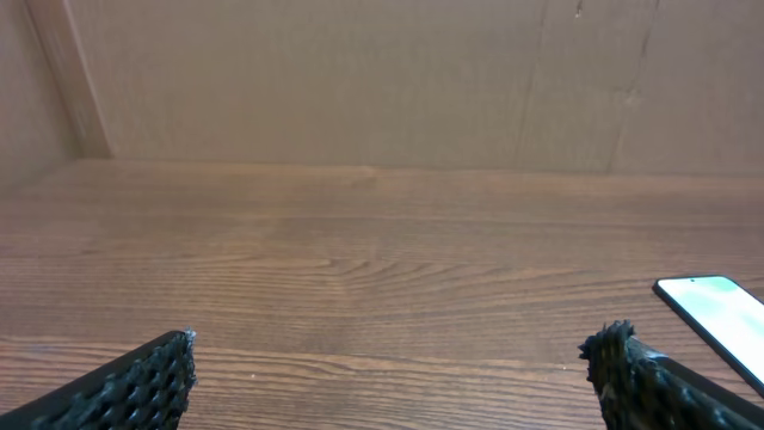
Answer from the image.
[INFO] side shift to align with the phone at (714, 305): 29 cm right
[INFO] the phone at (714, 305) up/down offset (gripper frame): 15 cm down
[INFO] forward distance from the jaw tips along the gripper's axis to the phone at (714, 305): 20 cm
